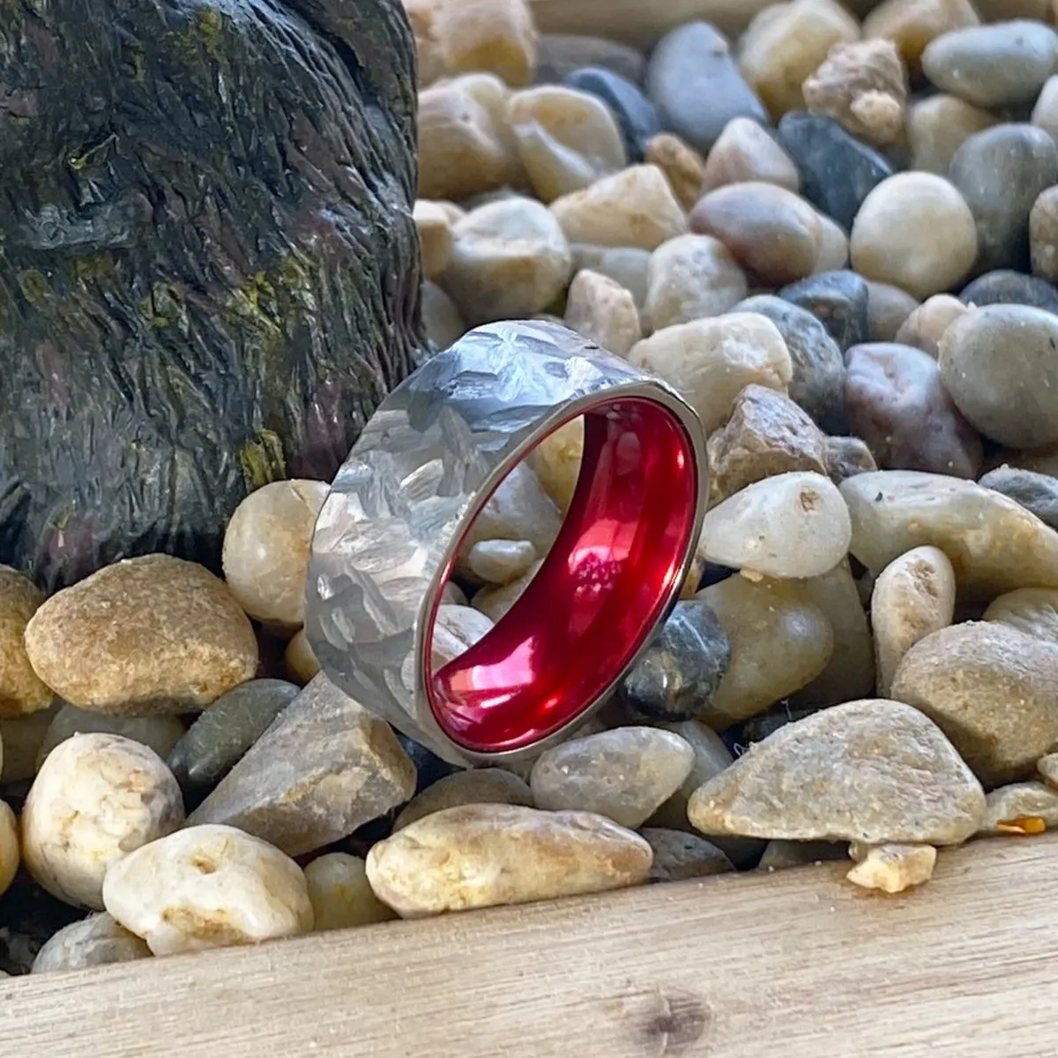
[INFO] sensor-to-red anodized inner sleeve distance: 4.4 inches
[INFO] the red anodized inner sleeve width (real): 0.3 inches
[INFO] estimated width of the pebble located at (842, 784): 0.3 inches
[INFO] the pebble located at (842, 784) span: 0.6 inches
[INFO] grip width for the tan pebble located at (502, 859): 0.2 inches
